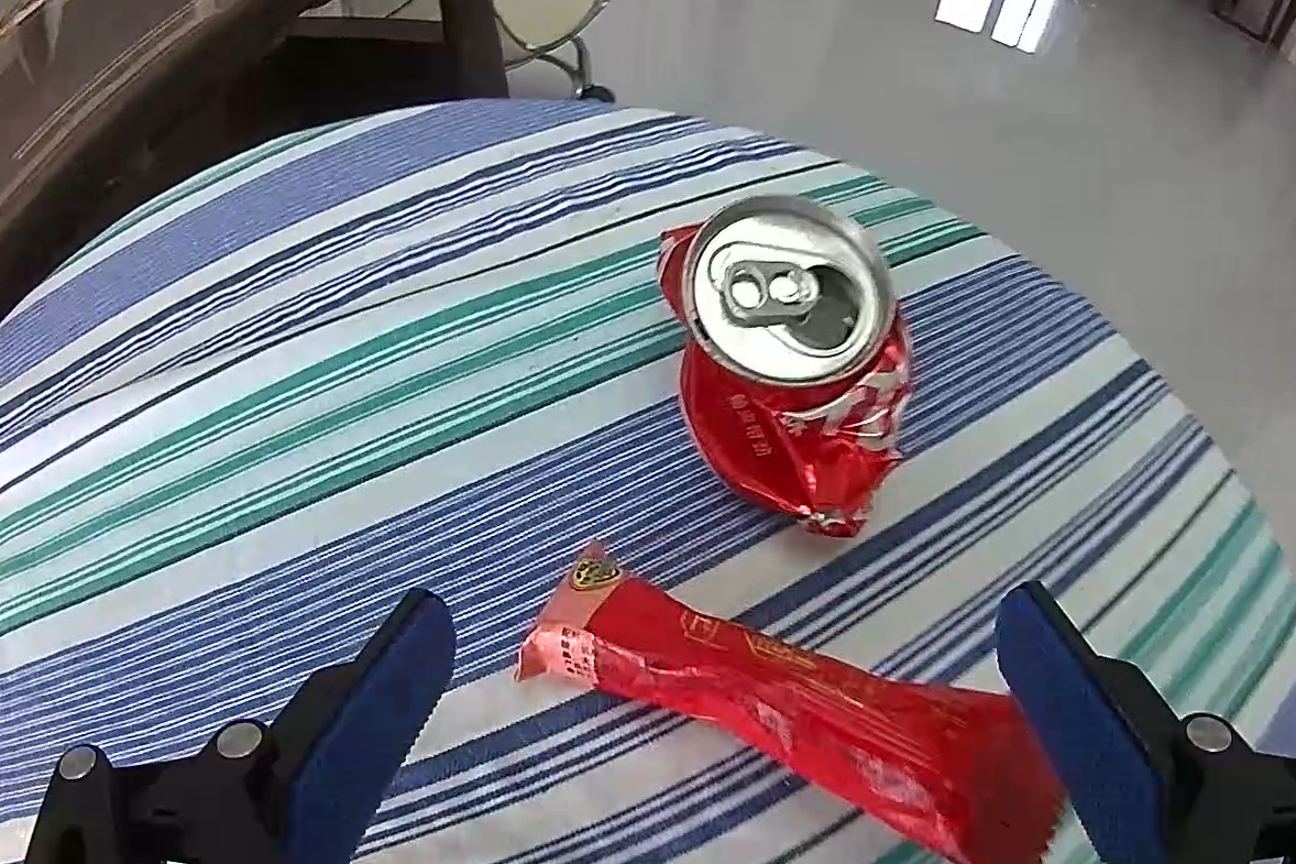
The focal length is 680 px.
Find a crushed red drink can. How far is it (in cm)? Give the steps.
Location: (798, 353)
Opposite edges: (763, 195), (823, 533)
Size in pixels = √((823 − 763)² + (533 − 195)²) = 343 px
Actual size ≈ 8.8 cm
Distance from the camera = focal length × actual size ÷ size in pixels = 680 × 8.8 ÷ 343 = 17.4 cm
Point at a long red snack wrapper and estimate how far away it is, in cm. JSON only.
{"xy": [951, 765], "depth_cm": 11.0}
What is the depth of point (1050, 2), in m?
1.81
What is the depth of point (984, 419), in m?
0.21
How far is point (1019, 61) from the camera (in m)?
1.43
